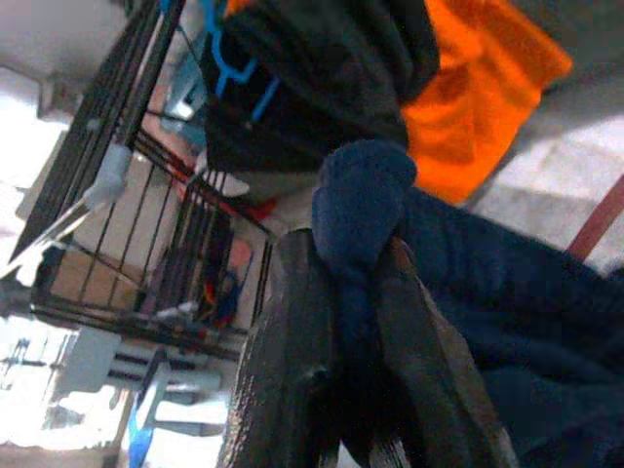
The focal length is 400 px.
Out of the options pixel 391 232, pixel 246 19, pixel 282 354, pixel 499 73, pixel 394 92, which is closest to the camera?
pixel 282 354

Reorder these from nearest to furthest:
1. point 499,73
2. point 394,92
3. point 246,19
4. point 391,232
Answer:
point 391,232 → point 246,19 → point 394,92 → point 499,73

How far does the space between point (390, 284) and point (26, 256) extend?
777mm

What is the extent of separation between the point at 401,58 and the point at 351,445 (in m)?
0.622

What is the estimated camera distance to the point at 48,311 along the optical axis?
90.5cm

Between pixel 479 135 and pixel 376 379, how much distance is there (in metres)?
0.870

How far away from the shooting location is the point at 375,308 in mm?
66

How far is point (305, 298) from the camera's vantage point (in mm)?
65

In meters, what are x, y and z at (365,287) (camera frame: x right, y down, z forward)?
(0.009, 0.009, 0.071)

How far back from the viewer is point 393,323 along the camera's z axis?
0.201ft

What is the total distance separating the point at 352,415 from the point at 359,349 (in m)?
0.012

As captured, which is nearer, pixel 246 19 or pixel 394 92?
pixel 246 19

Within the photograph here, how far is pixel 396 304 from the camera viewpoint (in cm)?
6.4

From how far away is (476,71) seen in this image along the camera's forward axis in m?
0.740

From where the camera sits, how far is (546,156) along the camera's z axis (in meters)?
0.913

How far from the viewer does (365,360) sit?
6.5 centimetres

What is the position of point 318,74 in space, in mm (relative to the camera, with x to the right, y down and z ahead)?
(3, -227, 562)

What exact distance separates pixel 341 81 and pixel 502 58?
1.199 feet

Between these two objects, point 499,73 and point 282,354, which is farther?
point 499,73

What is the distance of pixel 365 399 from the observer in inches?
2.56

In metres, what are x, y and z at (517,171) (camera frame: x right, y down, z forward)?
(0.488, -0.155, 0.961)

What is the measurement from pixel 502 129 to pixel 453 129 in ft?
0.364

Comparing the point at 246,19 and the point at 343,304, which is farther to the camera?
the point at 246,19
